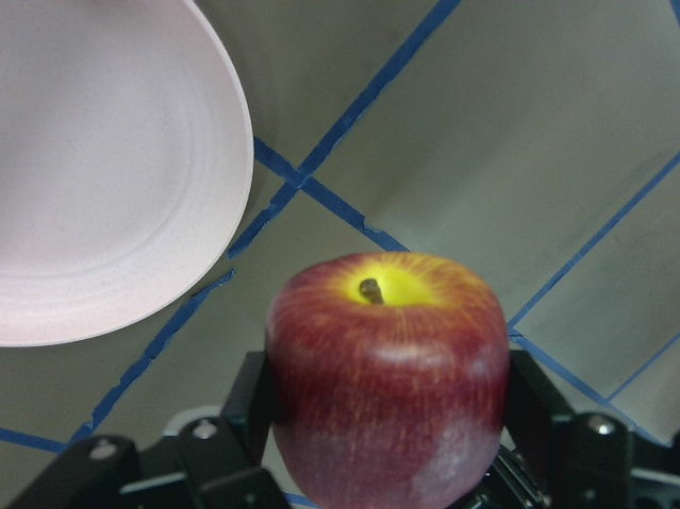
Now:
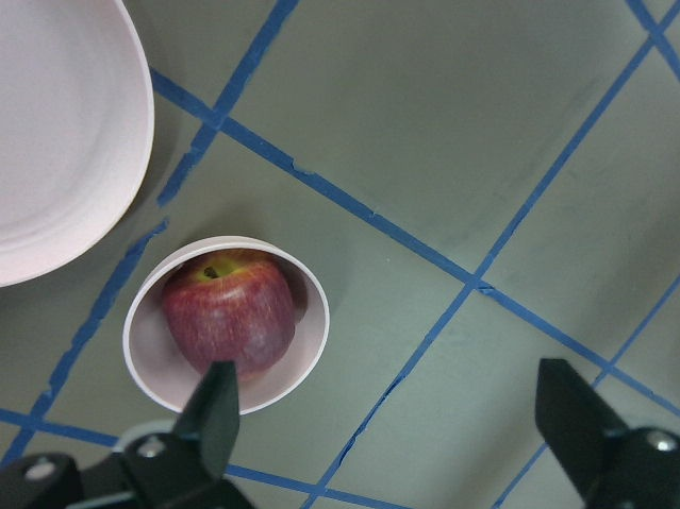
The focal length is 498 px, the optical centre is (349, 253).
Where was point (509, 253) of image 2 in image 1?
[543, 306]
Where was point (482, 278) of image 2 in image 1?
[514, 327]
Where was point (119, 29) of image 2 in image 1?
[229, 100]
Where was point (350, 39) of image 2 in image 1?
[443, 108]
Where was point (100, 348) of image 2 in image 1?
[148, 384]
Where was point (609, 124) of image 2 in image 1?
[659, 195]
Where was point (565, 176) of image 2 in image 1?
[609, 240]
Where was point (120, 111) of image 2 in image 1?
[211, 174]
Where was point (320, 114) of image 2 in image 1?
[400, 177]
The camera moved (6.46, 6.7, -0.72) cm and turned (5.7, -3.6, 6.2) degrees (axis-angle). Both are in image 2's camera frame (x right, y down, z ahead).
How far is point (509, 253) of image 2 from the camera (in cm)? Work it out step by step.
Same point in image 1: (543, 306)
Lens distortion: small
With the camera's turn undone = (543, 306) rotated by (-5.7, 3.6, -6.2) degrees = (591, 335)
Parallax in x = 591 − 509 = 82 px
Pixels from centre = 591 − 349 = 242 px
Depth = (focal length × move right − pixels from centre × move ahead) / parallax = (498 × 6.46 − 242 × (-0.72)) / 82 = (3217.08 − (-174.24)) / 82 = 3391.32 / 82 = 41.4 cm
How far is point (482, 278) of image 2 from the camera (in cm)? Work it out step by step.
Same point in image 1: (514, 327)
Lens distortion: small
With the camera's turn undone = (514, 327) rotated by (-5.7, 3.6, -6.2) degrees = (563, 360)
Parallax in y = 360 − 278 = 82 px
Pixels from centre = 360 − 253 = 107 px
Depth = (focal length × move down − pixels from centre × move ahead) / parallax = (498 × 6.7 − 107 × (-0.72)) / 82 = (3336.6 − (-77.04)) / 82 = 3413.64 / 82 = 41.6 cm
